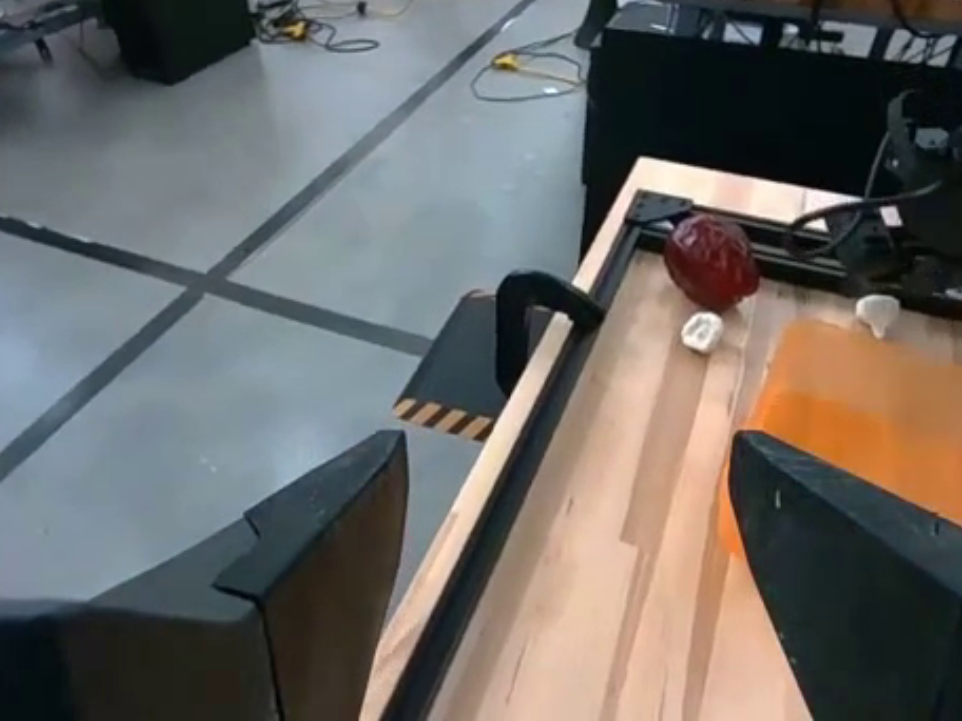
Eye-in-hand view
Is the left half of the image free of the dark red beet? yes
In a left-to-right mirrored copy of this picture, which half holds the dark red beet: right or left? left
